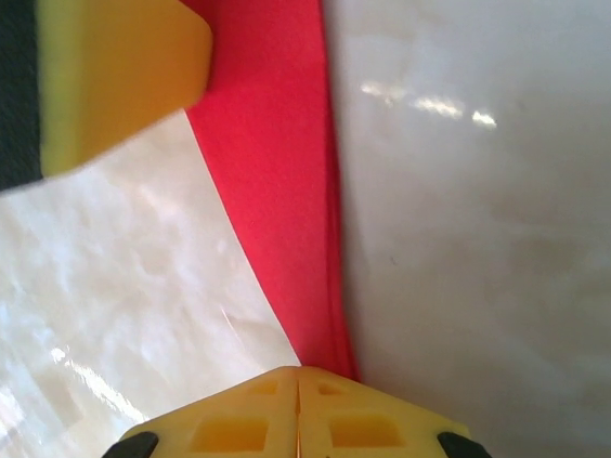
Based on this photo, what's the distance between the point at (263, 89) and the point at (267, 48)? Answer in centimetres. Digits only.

0.7

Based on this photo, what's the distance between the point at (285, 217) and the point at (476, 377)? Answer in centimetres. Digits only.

4.5

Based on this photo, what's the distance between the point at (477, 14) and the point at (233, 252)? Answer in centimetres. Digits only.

6.4

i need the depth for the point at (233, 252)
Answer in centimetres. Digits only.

9.5

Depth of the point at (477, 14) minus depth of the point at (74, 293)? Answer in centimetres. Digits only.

-7.1

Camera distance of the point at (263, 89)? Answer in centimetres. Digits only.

8.0

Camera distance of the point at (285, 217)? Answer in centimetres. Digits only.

8.4

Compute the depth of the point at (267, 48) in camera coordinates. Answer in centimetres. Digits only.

7.7

